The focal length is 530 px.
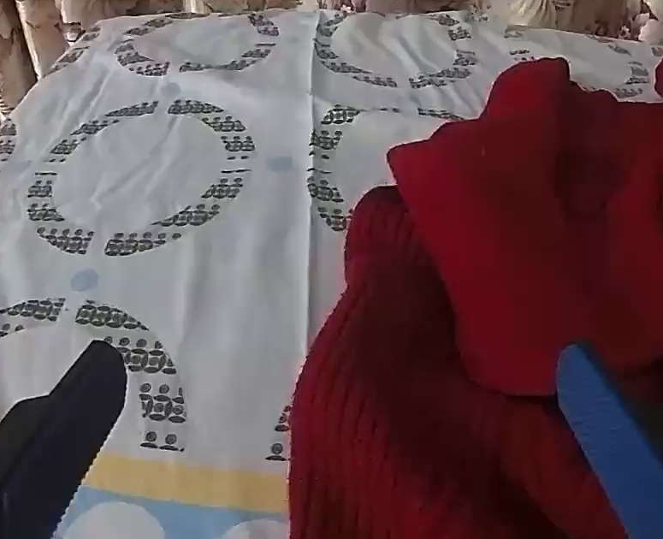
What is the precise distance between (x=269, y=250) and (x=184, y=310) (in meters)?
0.060

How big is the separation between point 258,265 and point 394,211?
80 mm

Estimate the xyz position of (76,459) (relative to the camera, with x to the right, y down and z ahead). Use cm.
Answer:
(-4.7, 3.7, 8.5)

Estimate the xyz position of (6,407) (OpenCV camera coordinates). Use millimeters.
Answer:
(-163, 75, 225)

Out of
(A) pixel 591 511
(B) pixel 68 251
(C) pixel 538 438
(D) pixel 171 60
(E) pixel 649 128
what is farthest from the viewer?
(D) pixel 171 60

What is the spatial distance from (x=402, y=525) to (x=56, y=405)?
0.138 meters

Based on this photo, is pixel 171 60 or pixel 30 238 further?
pixel 171 60

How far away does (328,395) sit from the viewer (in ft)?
0.666

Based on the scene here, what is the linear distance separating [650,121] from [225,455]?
39.8 cm

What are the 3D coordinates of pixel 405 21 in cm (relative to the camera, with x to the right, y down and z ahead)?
(7.8, -25.7, 50.4)

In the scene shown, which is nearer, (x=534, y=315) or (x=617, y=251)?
(x=534, y=315)

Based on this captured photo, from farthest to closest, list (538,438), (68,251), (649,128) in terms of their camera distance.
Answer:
1. (649,128)
2. (68,251)
3. (538,438)

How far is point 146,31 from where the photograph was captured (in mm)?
495

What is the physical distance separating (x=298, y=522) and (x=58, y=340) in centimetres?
15.9

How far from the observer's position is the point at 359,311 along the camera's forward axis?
224 millimetres

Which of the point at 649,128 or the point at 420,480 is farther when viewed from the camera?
the point at 649,128

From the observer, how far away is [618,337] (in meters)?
0.208

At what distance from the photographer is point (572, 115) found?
0.365 metres

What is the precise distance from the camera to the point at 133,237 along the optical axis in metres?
0.304

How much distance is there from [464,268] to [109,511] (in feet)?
0.623

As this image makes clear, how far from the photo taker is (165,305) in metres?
0.272

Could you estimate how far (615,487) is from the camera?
0.083 metres

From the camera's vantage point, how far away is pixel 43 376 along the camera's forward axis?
0.786 ft
